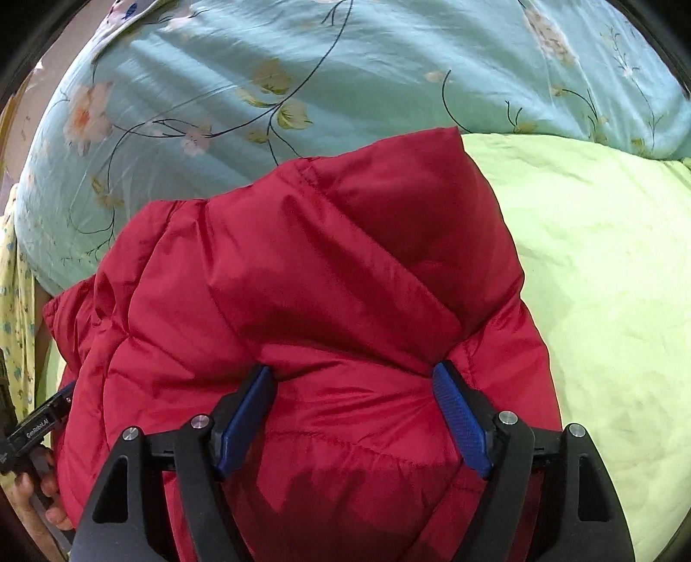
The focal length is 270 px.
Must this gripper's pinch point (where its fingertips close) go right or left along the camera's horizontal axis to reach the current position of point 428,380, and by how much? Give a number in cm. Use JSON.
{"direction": "right", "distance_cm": 3.3}

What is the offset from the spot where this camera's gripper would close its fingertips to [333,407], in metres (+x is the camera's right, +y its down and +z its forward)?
(-0.008, 0.008, -0.029)

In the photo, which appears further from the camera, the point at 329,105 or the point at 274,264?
the point at 329,105

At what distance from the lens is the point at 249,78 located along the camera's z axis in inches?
6.52

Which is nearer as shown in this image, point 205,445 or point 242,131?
point 205,445

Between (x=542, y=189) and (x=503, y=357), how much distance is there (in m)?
0.166

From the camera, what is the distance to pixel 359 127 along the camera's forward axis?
212 mm

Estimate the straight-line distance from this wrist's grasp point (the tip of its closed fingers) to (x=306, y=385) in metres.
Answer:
0.030

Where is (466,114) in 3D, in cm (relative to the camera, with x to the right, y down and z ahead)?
(11.3, -17.6, 19.4)

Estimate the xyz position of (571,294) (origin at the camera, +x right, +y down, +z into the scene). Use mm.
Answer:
(141, -2, 126)

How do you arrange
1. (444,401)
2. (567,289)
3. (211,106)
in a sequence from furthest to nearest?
1. (211,106)
2. (567,289)
3. (444,401)

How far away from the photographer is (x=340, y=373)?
10.6cm

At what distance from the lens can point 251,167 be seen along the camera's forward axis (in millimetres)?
240

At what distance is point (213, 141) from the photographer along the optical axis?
0.208 metres

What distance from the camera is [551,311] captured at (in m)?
0.128

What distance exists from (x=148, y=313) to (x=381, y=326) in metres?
0.112

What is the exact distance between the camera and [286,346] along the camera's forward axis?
0.107m

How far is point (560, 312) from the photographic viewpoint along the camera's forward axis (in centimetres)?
12.5

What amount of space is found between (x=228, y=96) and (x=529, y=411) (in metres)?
0.310

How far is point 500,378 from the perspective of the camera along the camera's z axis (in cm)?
9.4

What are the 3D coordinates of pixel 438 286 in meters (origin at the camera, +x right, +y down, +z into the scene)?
(0.036, -0.004, 0.103)

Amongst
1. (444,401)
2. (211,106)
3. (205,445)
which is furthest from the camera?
(211,106)

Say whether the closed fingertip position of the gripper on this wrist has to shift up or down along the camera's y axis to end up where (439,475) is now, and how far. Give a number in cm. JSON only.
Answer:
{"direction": "down", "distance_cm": 3.2}

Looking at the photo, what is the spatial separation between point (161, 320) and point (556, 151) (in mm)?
350

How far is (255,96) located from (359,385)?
0.248m

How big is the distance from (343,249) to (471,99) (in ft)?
0.739

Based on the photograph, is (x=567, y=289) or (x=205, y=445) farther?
(x=567, y=289)
